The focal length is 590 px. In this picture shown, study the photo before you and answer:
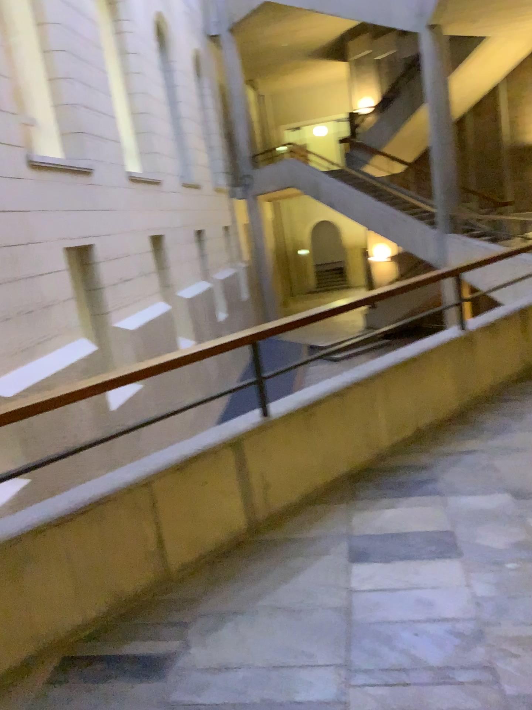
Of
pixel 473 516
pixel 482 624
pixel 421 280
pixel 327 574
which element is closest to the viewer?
pixel 482 624

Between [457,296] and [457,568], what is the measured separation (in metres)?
2.27

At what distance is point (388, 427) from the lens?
11.6ft

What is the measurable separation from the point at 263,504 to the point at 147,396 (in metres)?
0.85

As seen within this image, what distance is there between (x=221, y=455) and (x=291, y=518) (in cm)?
48

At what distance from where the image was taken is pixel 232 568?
99.0 inches

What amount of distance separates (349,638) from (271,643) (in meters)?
0.27

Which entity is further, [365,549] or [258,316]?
[258,316]

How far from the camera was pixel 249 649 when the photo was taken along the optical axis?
79.9 inches

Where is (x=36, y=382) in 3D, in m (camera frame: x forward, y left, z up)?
(2.25, 0.87, -0.14)

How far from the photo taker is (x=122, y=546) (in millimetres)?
2396

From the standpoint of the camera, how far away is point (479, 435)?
348 centimetres

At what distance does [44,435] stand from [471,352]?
296 centimetres

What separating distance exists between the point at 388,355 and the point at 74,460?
2059mm

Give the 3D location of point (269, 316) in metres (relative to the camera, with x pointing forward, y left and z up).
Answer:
(3.20, -0.02, 0.17)

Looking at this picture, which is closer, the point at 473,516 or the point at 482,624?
the point at 482,624

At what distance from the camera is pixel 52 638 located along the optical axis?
2.20 metres

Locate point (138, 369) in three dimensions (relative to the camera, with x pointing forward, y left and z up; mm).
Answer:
(2432, 521, -89)

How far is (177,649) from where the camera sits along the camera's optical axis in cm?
209

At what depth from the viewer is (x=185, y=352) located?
102 inches

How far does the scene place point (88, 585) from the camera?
7.56 feet

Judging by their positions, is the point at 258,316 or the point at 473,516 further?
the point at 258,316

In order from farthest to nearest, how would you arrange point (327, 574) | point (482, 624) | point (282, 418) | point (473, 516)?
1. point (282, 418)
2. point (473, 516)
3. point (327, 574)
4. point (482, 624)
